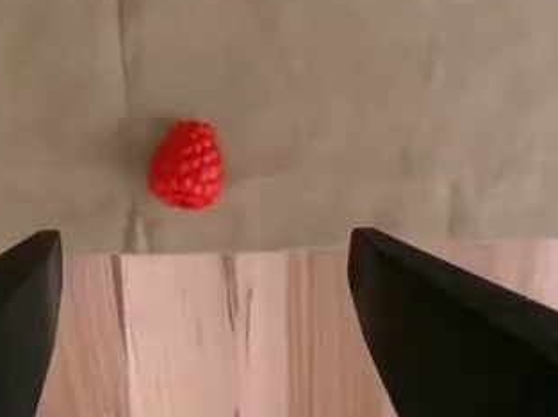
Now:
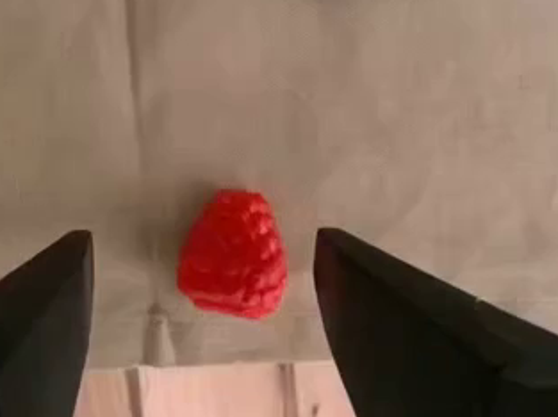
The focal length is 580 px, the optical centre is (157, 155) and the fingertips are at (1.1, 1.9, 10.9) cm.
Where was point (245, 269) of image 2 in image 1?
[196, 176]
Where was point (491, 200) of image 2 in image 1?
[373, 135]
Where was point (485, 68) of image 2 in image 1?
[365, 38]
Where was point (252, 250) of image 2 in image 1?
[201, 162]
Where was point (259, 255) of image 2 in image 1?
[206, 165]
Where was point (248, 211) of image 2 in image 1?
[198, 130]
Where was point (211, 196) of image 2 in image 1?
[173, 126]
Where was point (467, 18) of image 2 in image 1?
[352, 3]
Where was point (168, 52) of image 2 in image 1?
[145, 24]
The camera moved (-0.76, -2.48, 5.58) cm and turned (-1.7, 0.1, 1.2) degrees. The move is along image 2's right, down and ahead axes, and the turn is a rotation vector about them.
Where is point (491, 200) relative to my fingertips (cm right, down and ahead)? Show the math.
Same point in image 1: (373, 135)
Lens distortion: small
Corrected for the turn = (373, 135) rotated by (1.7, -0.1, -1.2) degrees = (372, 113)
Shift in x = 372 - 491 = -119 px
Pixels from centre = 372 - 157 = 215 px
Depth = (focal length * move right - pixels from centre * move ahead) / shift = (580 * (-0.76) - 215 * 5.58) / (-119) = (-440.8 - 1199.7) / (-119) = -1640.5 / (-119) = 13.8 cm
Right of the camera = (x - centre x) * depth / focal length = (491 - 157) * 13.8 / 580 = 7.9 cm
Down from the camera = (y - centre y) * depth / focal length = (200 - 155) * 13.8 / 580 = 1.1 cm
Offset = (right, down, depth) - fingertips = (7.9, 1.1, 13.8) - (1.1, 1.9, 10.9) = (6.8, -0.8, 2.9) cm
Between the fingers? no
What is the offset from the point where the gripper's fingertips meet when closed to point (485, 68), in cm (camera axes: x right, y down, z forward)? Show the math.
Same point in image 1: (365, 38)
Lens distortion: small
Corrected for the turn = (365, 38) rotated by (1.7, -0.1, -1.2) degrees = (363, 16)
Shift in x = 363 - 485 = -122 px
Pixels from centre = 363 - 157 = 206 px
Depth = (focal length * move right - pixels from centre * move ahead) / shift = (580 * (-0.76) - 206 * 5.58) / (-122) = (-440.8 - 1149.48) / (-122) = -1590.28 / (-122) = 13.0 cm
Right of the camera = (x - centre x) * depth / focal length = (485 - 157) * 13.0 / 580 = 7.4 cm
Down from the camera = (y - centre y) * depth / focal length = (68 - 155) * 13.0 / 580 = -1.9 cm
Offset = (right, down, depth) - fingertips = (7.4, -1.9, 13.0) - (1.1, 1.9, 10.9) = (6.3, -3.8, 2.1) cm
Between the fingers? no
